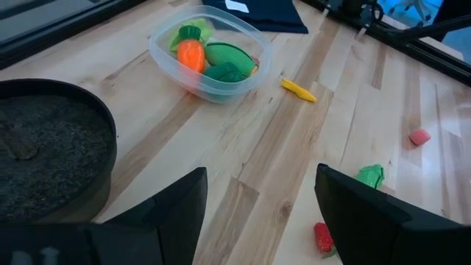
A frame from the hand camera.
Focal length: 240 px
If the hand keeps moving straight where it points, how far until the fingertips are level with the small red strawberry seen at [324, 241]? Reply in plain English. The forward offset of the small red strawberry seen at [324, 241] from the gripper's fingertips along the gripper's axis is 11.0 cm.
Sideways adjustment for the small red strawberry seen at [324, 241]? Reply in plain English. Taken left-right from the claw, the small red strawberry seen at [324, 241] is located 8.6 cm to the right.
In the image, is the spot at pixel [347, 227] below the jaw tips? Yes.
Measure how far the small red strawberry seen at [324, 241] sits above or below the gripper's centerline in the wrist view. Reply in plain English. The gripper's vertical error to the small red strawberry seen at [324, 241], expressed in its own frame, is 14.5 cm down.
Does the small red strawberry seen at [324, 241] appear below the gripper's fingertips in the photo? Yes.
